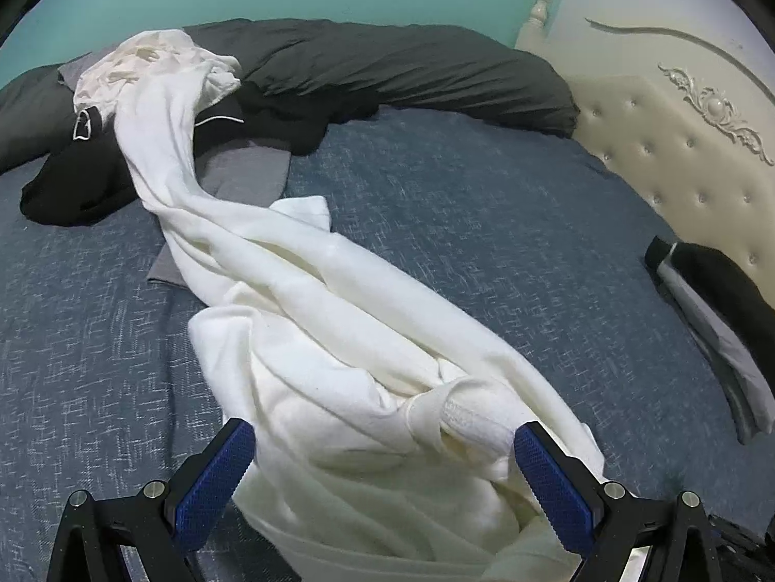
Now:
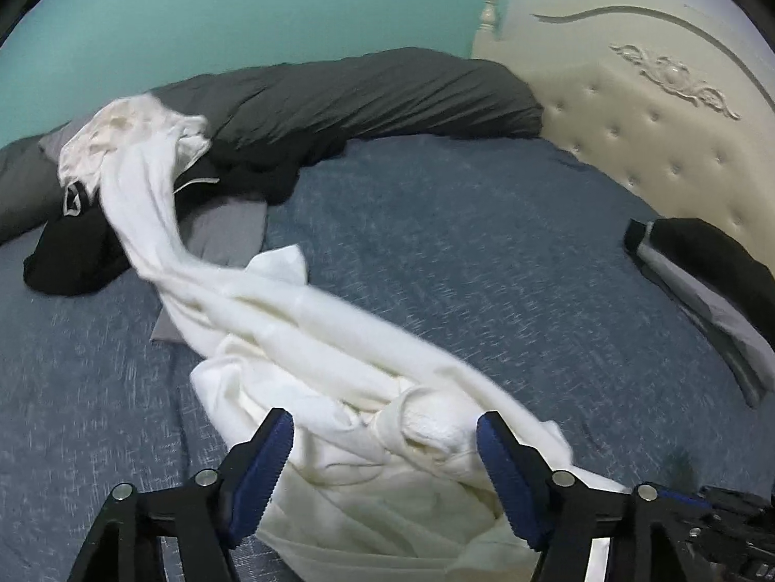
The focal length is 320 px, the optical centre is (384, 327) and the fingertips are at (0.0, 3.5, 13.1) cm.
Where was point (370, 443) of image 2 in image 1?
[402, 433]
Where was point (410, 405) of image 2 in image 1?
[456, 396]
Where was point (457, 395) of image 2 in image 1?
[507, 391]
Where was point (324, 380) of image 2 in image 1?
[350, 349]
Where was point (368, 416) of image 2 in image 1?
[400, 400]
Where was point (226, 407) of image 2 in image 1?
[228, 365]
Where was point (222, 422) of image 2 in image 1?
[220, 381]
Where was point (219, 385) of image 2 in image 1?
[222, 339]
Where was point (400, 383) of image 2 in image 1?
[441, 366]
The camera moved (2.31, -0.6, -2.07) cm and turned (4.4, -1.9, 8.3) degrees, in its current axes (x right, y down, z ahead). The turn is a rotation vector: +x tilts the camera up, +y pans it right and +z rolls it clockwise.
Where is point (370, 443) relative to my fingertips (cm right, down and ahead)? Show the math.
Same point in image 1: (402, 433)
Lens distortion: small
With the camera's turn undone = (402, 433) rotated by (-4.4, 1.9, -8.3) degrees = (431, 457)
Shift in x = 431 - 370 = 61 px
Pixels from centre = 431 - 384 = 47 px
Depth = (focal length * move right - pixels from centre * move ahead) / shift = (320 * 2.31 - 47 * (-2.07)) / 61 = (739.2 - (-97.29)) / 61 = 836.49 / 61 = 13.7 cm
Right of the camera: about -0.6 cm
Down from the camera: about 5.2 cm
Offset = (right, down, depth) - fingertips = (-0.6, 5.2, 13.7) - (0.0, 3.5, 13.1) = (-0.6, 1.7, 0.6) cm
Would the fingertips close on that exact spot? no
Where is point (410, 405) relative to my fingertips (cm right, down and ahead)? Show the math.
Same point in image 1: (456, 396)
Lens distortion: small
With the camera's turn undone = (456, 396) rotated by (-4.4, 1.9, -8.3) degrees = (480, 411)
Shift in x = 480 - 410 = 70 px
Pixels from centre = 480 - 384 = 96 px
Depth = (focal length * move right - pixels from centre * move ahead) / shift = (320 * 2.31 - 96 * (-2.07)) / 70 = (739.2 - (-198.72)) / 70 = 937.92 / 70 = 13.4 cm
Right of the camera = (x - centre x) * depth / focal length = (410 - 384) * 13.4 / 320 = 1.1 cm
Down from the camera = (y - centre y) * depth / focal length = (405 - 327) * 13.4 / 320 = 3.3 cm
Offset = (right, down, depth) - fingertips = (1.1, 3.3, 13.4) - (0.0, 3.5, 13.1) = (1.1, -0.2, 0.3) cm
Would the fingertips close on that exact spot? yes
